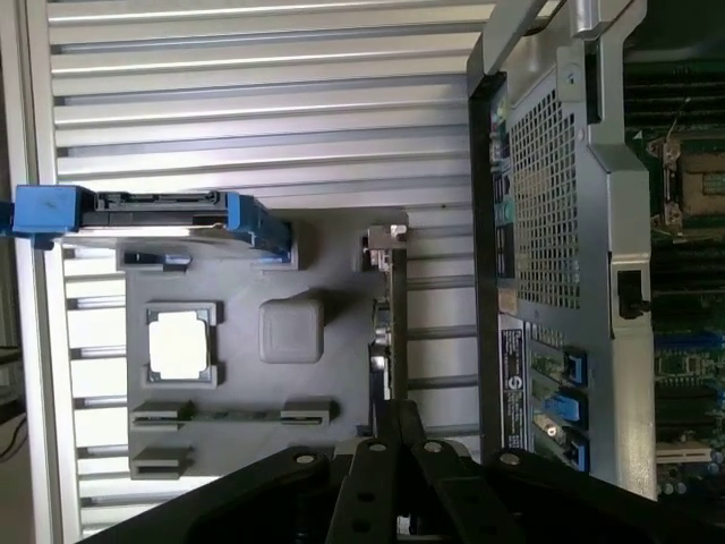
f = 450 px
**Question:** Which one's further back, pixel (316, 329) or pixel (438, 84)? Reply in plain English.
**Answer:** Farther: pixel (438, 84)

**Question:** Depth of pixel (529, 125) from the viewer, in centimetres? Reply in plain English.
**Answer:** 26.0 centimetres from the camera.

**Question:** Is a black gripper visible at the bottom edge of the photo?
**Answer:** Yes, it is.

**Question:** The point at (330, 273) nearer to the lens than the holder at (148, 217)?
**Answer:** Nope.

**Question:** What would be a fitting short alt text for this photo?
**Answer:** Robot gripper above computer parts in a grey holder

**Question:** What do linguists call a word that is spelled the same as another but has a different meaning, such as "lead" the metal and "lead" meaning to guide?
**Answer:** Such a word is called a homograph.

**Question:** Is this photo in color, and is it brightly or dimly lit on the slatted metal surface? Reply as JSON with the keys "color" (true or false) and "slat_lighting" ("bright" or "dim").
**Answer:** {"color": true, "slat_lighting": "bright"}

